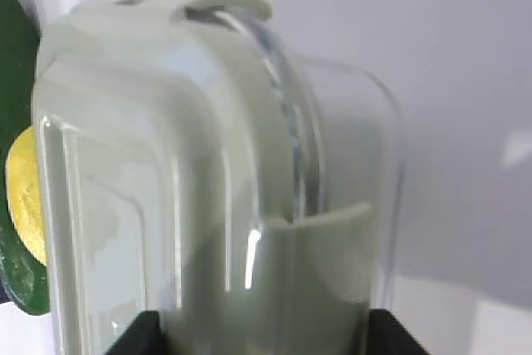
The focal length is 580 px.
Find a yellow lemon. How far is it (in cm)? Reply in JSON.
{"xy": [21, 173], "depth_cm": 23.9}
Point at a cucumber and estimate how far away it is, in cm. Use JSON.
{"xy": [2, 43], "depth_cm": 29.6}
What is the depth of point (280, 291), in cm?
9.1
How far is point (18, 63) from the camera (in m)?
0.298
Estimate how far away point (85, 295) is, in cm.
14.6
